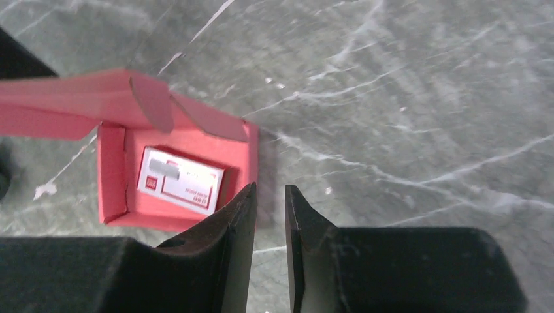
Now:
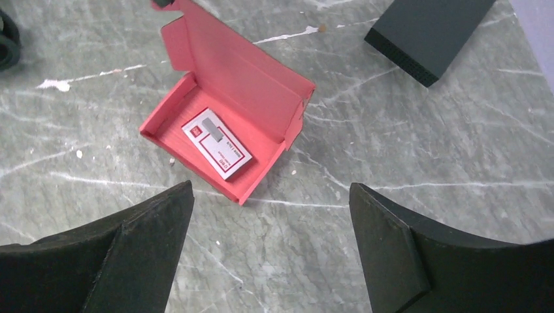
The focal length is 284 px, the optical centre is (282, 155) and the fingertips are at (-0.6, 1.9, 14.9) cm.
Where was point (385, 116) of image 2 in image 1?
[449, 34]
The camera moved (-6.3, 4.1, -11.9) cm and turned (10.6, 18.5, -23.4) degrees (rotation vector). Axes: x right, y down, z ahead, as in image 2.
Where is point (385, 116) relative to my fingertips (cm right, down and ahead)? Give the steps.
Match in image 1: (449, 34)
Lens distortion: small
Without the rotation = (449, 34) rotated by (-10.6, -18.5, 23.4) degrees = (358, 148)
Parallax in y = 148 − 116 = 32 px
Pixels from centre = 148 − 155 = -7 px
Depth = (focal length × move down − pixels from centre × move ahead) ÷ parallax = (284 × 4.1 − (-7) × (-11.9)) ÷ 32 = (1164.4 − 83.3) ÷ 32 = 1081.1 ÷ 32 = 33.8 cm
Right of the camera = (x − centre x) × depth ÷ focal length = (385 − 282) × 33.8 ÷ 284 = 12.3 cm
Down from the camera = (y − centre y) × depth ÷ focal length = (116 − 155) × 33.8 ÷ 284 = -4.6 cm
From the fingertips = (right, down, depth) − fingertips = (12.3, -4.6, 33.8) − (-0.6, 1.9, 14.9) = (12.9, -6.5, 18.9) cm
If I closed now, would that point be between the fingertips? no
